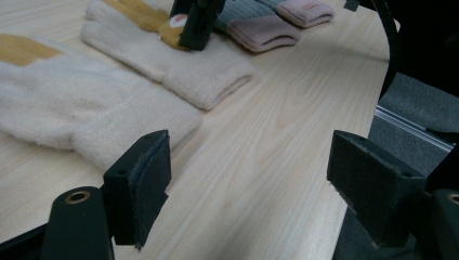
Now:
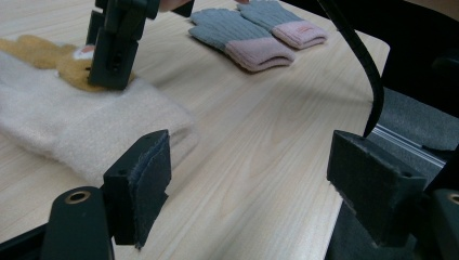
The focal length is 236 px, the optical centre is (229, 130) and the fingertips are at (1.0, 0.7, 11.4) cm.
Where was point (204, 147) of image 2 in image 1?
[206, 133]
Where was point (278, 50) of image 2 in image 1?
[283, 28]
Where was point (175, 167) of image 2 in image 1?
[177, 154]
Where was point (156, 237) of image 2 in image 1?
[158, 228]
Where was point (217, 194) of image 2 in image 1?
[221, 182]
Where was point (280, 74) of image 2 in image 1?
[285, 54]
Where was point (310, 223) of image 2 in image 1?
[320, 211]
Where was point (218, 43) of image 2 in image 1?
[218, 23]
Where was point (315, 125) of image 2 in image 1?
[323, 107]
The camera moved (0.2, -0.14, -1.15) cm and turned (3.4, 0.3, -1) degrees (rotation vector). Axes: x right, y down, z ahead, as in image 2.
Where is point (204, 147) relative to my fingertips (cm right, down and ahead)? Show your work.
Match in image 1: (206, 133)
Lens distortion: small
Without the rotation = (206, 133) rotated by (-3.4, -0.3, 1) degrees = (205, 147)
Shift in x = 205 - 204 = 1 px, too small to triangulate
Depth ≈ 19.4 cm
Right of the camera = (x - centre x) * depth / focal length = (204 - 229) * 19.4 / 236 = -2.1 cm
Down from the camera = (y - centre y) * depth / focal length = (147 - 130) * 19.4 / 236 = 1.4 cm
Offset = (right, down, depth) - fingertips = (-2.1, 1.4, 19.4) - (1.0, 0.7, 11.4) = (-3.1, 0.7, 8.0) cm
Would the fingertips close on that exact spot? no
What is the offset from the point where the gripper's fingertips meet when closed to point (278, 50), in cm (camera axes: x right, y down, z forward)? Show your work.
Match in image 1: (283, 28)
Lens distortion: small
Without the rotation = (283, 28) rotated by (-3.4, -0.3, 1) degrees = (282, 45)
Shift in y = 45 - 50 = -5 px, too small to triangulate
Depth ≈ 28.7 cm
Right of the camera = (x - centre x) * depth / focal length = (278 - 229) * 28.7 / 236 = 6.0 cm
Down from the camera = (y - centre y) * depth / focal length = (50 - 130) * 28.7 / 236 = -9.7 cm
Offset = (right, down, depth) - fingertips = (6.0, -9.7, 28.7) - (1.0, 0.7, 11.4) = (5.0, -10.4, 17.3) cm
Would the fingertips close on that exact spot? no
